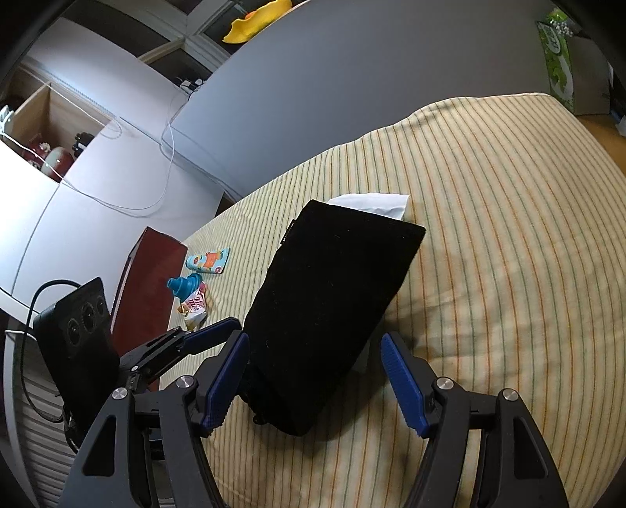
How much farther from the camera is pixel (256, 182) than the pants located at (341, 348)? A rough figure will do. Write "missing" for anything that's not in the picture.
missing
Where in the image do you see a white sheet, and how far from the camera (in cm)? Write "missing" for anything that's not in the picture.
(372, 203), 17 centimetres
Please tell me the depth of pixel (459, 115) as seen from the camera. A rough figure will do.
roughly 17 centimetres
